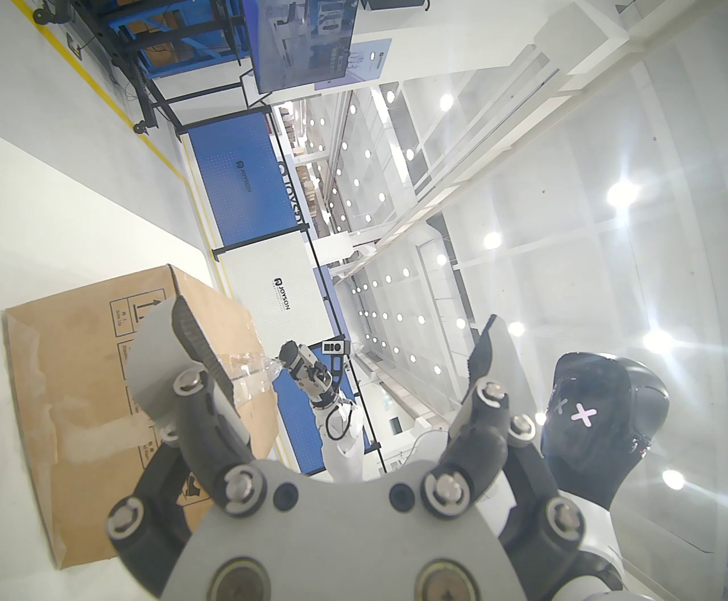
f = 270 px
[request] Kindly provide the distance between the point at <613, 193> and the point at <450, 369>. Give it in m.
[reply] The point at <613, 193> and the point at <450, 369> are 4.412 meters apart.
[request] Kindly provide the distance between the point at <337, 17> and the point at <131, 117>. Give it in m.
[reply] The point at <337, 17> and the point at <131, 117> are 1.613 meters apart.
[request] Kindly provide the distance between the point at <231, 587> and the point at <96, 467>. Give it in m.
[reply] The point at <231, 587> and the point at <96, 467> are 0.257 meters apart.
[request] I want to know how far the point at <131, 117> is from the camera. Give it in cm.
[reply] The point at <131, 117> appears at a camera distance of 187.0 centimeters.
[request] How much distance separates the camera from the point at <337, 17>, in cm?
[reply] The estimated depth of the point at <337, 17> from the camera is 149.5 centimeters.
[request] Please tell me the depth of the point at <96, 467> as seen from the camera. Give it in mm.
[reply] In camera coordinates, the point at <96, 467> has a depth of 206 millimeters.
